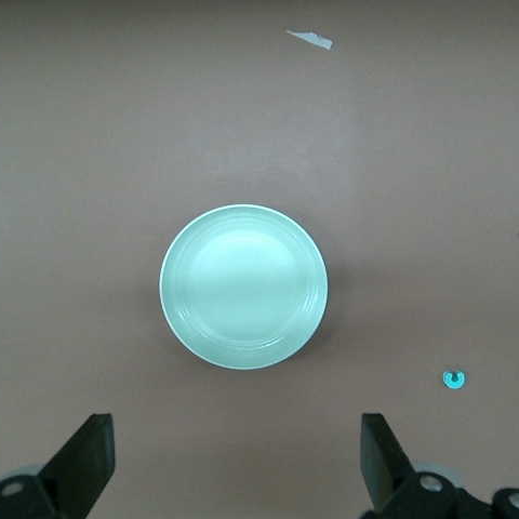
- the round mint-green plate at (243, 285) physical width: 0.198 m
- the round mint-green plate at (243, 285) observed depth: 0.516 m
